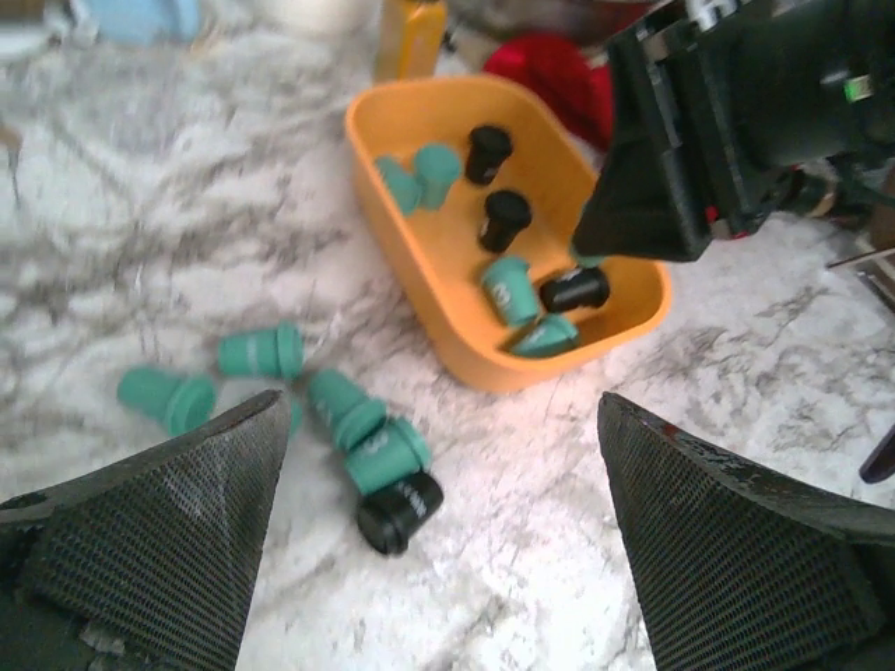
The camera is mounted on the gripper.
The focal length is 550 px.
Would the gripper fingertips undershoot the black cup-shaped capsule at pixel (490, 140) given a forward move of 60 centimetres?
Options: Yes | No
No
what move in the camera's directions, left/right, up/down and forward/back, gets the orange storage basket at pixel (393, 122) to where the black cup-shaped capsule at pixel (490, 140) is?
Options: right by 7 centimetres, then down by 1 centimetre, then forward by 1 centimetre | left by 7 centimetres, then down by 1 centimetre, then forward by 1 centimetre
right by 7 centimetres, then down by 1 centimetre, then forward by 1 centimetre
